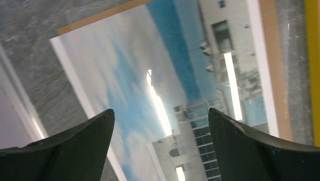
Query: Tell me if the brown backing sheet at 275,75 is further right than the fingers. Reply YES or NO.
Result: YES.
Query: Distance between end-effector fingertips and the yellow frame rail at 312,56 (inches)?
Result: 9.9 inches.
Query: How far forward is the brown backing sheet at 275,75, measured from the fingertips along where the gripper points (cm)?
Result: 9.6 centimetres.
